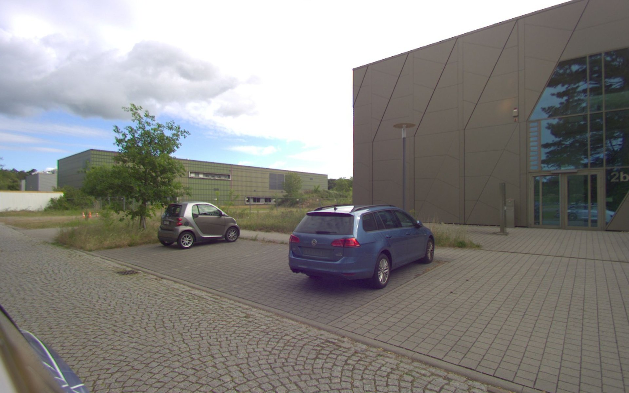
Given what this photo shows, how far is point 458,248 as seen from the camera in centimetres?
1005

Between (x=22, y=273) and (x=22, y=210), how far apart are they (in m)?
42.3

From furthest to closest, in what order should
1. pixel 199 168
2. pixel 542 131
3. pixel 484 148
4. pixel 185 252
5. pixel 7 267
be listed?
1. pixel 199 168
2. pixel 484 148
3. pixel 542 131
4. pixel 185 252
5. pixel 7 267

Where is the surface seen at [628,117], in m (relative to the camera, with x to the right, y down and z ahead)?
(26.50, -6.31, 27.17)

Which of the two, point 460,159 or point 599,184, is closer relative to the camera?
point 599,184

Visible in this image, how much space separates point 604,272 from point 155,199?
567 inches

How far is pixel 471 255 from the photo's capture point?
8924 mm

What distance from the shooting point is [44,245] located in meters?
12.5

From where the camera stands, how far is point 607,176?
13551 millimetres

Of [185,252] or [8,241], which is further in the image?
[8,241]

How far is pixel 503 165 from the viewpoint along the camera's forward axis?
1598 centimetres

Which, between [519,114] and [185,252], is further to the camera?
[519,114]

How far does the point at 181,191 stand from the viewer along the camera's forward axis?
14.8m

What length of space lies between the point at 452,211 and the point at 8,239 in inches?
828

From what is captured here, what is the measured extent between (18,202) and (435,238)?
4861 centimetres

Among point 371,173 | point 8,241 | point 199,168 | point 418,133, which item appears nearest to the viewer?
point 8,241

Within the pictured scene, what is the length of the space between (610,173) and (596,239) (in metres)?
4.14

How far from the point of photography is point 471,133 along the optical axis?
1695cm

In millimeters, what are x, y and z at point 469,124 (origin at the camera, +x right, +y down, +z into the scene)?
(8348, -3592, 17088)

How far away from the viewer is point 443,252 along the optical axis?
9.45 m

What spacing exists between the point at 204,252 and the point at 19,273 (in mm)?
4570

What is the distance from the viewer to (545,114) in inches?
595

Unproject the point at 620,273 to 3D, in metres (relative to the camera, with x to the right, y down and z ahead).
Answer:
(6.31, 1.54, 6.63)
